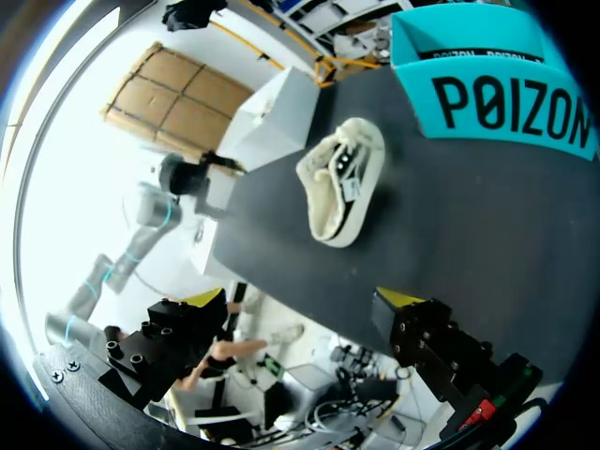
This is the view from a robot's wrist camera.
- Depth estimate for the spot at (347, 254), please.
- I'd say 33 centimetres.
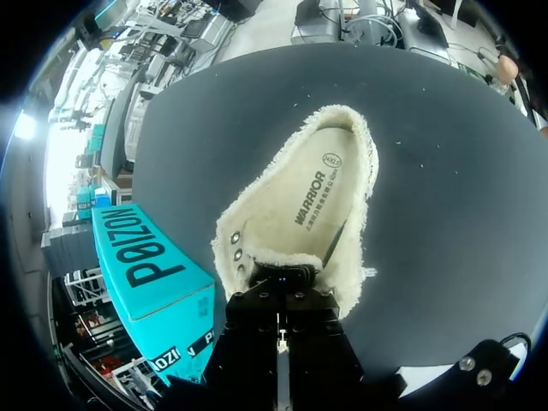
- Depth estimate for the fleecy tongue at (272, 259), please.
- I'd say 12 centimetres.
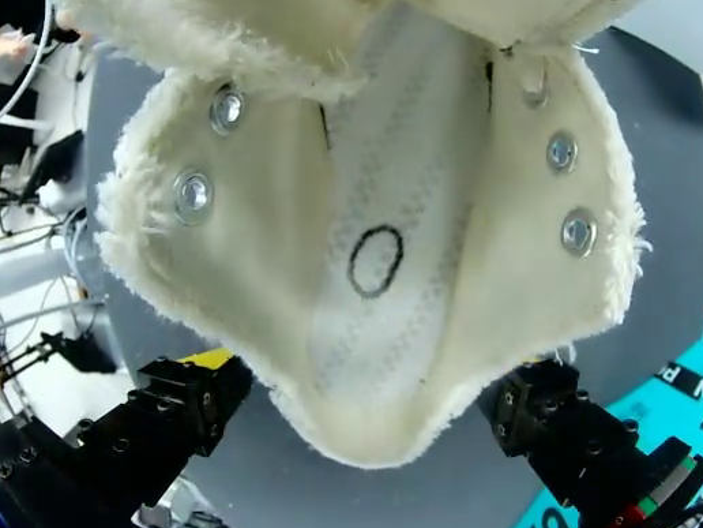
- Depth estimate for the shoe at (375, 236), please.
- I'd say 12 centimetres.
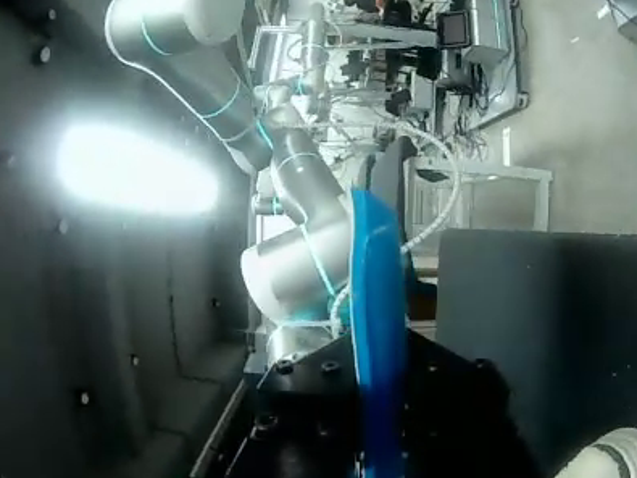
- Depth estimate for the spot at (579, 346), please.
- I'd say 24 centimetres.
